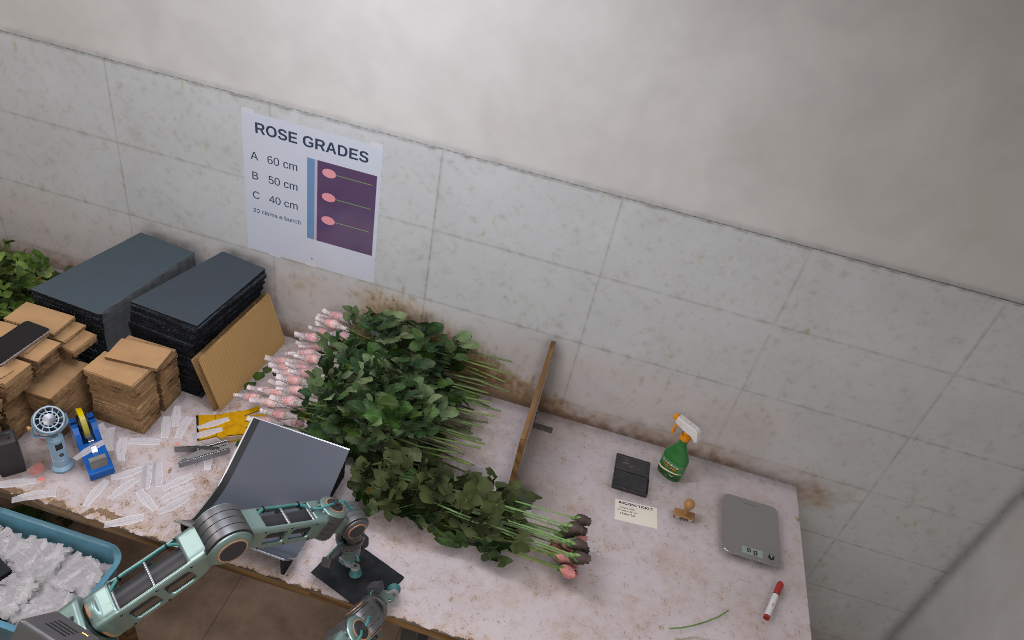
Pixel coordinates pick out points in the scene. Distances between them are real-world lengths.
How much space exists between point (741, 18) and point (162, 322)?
67.24 inches

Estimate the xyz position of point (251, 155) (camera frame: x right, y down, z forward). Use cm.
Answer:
(-75.3, -47.5, 213.9)

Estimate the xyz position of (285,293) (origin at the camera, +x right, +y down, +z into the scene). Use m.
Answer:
(-0.739, -0.086, 2.413)

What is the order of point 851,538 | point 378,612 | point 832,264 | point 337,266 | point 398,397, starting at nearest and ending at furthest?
point 378,612, point 832,264, point 398,397, point 337,266, point 851,538

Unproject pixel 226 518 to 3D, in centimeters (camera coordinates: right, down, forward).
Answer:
(-56.6, 39.3, 146.6)

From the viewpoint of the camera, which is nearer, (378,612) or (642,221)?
(378,612)

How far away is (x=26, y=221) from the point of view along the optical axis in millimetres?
2498

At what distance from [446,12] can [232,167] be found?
826 millimetres

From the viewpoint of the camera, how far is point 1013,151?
1672 mm

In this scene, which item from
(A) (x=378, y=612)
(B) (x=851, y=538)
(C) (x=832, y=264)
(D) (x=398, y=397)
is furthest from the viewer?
(B) (x=851, y=538)

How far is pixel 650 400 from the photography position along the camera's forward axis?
2.32 m

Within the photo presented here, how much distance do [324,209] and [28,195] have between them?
41.86 inches

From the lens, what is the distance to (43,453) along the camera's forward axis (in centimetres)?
199.1

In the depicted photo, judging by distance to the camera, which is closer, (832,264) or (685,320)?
(832,264)

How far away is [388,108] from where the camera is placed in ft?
6.45

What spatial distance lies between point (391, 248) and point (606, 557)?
1082 millimetres

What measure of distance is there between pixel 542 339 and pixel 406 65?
0.89m

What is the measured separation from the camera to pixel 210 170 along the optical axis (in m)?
2.20

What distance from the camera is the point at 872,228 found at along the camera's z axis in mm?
1848

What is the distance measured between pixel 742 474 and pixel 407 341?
1151 millimetres

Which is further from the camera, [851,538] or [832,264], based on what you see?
[851,538]

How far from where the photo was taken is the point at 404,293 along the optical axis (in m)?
2.30

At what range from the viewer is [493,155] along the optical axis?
6.473 ft
